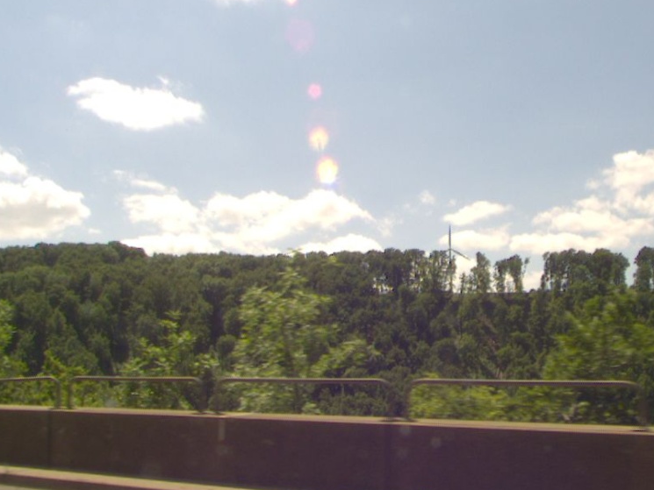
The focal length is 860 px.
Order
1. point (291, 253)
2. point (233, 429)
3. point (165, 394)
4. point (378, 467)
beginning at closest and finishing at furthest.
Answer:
point (378, 467)
point (233, 429)
point (291, 253)
point (165, 394)

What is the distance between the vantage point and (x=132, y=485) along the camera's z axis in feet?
30.0

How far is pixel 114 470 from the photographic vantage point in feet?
33.5

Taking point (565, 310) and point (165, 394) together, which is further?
point (165, 394)

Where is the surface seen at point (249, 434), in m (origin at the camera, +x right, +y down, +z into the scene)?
(-0.82, 1.95, 9.12)

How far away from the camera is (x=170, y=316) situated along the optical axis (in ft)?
75.3

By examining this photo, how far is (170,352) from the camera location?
73.3ft

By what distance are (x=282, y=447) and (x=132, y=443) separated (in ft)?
7.27

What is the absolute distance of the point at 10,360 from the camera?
2466cm

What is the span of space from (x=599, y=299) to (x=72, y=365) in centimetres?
1497

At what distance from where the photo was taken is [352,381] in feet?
28.5

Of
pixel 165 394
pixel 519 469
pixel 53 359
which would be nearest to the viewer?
pixel 519 469

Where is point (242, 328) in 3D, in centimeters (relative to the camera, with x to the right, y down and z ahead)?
(-148, 143, 1530)

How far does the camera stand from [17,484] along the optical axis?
1012cm

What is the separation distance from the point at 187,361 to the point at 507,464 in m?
15.9

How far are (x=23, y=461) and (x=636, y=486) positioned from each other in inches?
309

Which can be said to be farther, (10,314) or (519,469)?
(10,314)

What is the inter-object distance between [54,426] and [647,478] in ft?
24.2

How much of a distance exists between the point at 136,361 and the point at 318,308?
28.7 ft

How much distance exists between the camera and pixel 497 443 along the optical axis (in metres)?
7.49

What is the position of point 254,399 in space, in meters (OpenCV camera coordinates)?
(-1.37, 2.80, 16.09)

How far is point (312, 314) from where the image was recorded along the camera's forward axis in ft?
50.9

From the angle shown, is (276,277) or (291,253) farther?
(291,253)
